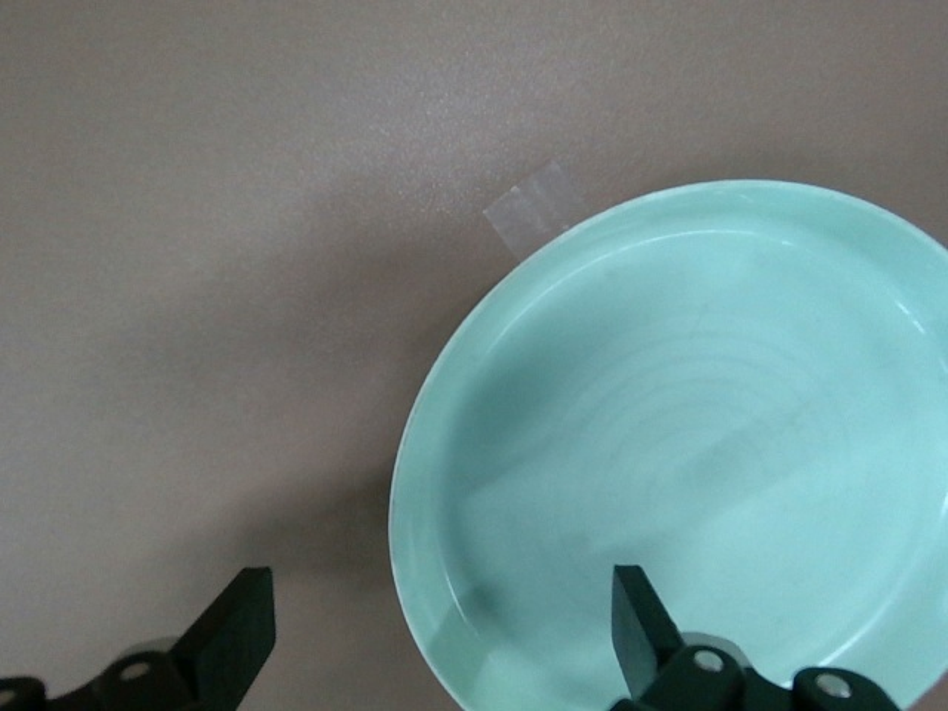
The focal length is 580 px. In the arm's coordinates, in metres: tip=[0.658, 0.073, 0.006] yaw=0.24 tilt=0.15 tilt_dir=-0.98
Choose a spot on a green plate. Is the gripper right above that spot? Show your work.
Green plate: at (699, 393)
Where the gripper would land: (442, 570)
Offset right in the image ≈ 0.075 m
Offset up in the image ≈ 0.050 m
Image right, in the arm's axes = (cos(yaw), sin(yaw)) = (cos(0.24), sin(0.24)) = (0.971, 0.238)
Image up, in the arm's axes = (-sin(yaw), cos(yaw)) = (-0.238, 0.971)
Move = offset right · image right + offset up · image up = 0.075 · (0.971, 0.238) + 0.050 · (-0.238, 0.971) = (0.061, 0.066) m
Goal = tip + move = (0.658, 0.073) + (0.061, 0.066) = (0.719, 0.139) m
Length of the move = √(0.061² + 0.066²) = 0.090 m
Lined up (within 0.02 m)? 0.090 ≥ 0.02, so no
